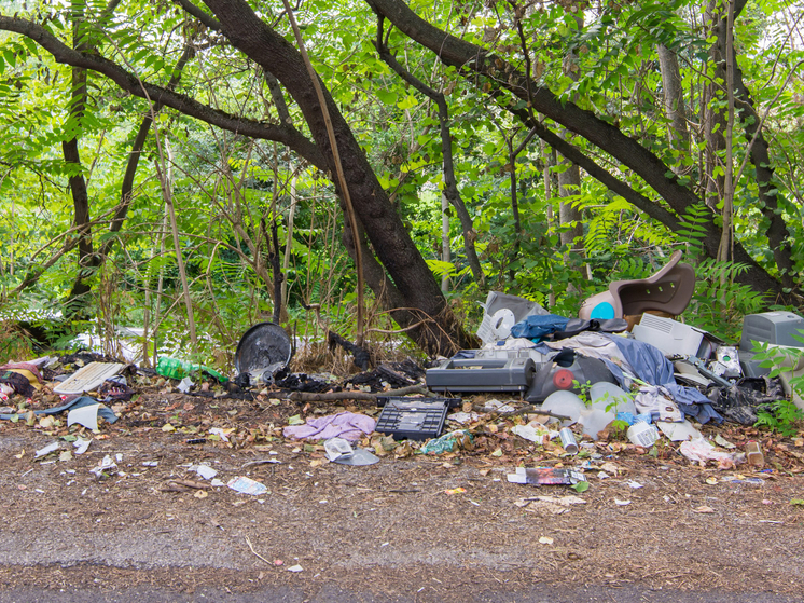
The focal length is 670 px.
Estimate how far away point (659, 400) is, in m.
4.25
